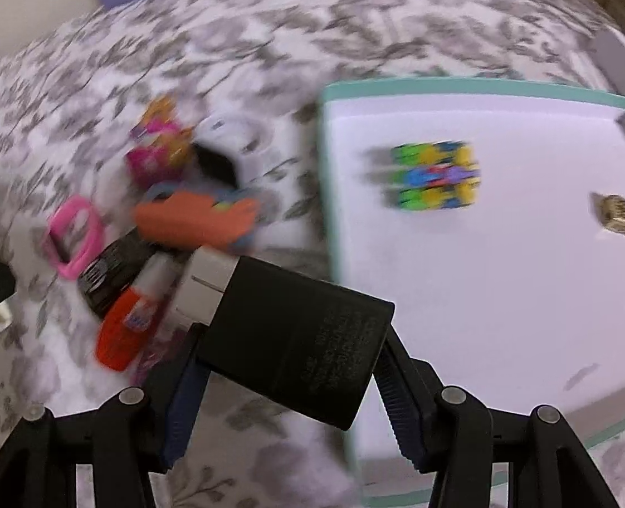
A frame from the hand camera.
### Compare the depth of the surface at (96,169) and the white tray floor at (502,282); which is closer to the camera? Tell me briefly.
The white tray floor at (502,282) sits closer.

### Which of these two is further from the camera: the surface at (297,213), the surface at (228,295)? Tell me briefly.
The surface at (297,213) lies farther out.

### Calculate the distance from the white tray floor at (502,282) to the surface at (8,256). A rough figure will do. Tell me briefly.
Approximately 38 centimeters.

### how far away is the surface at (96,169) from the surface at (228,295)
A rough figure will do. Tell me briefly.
About 21 centimeters.

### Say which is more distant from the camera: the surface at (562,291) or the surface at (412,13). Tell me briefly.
It's the surface at (412,13).

